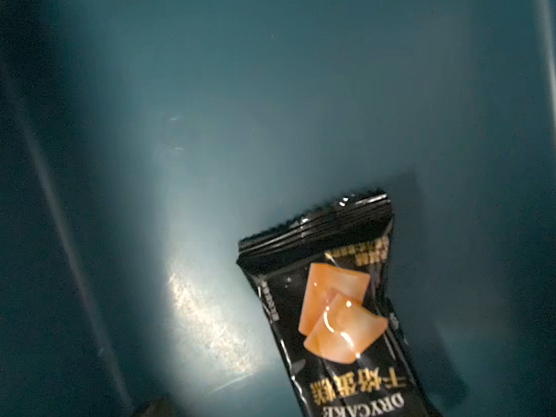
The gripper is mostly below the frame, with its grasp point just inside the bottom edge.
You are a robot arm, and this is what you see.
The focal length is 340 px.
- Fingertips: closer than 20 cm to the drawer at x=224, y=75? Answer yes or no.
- yes
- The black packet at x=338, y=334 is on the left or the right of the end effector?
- I'm going with right.
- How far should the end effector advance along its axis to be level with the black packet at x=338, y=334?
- Something like 2 cm.
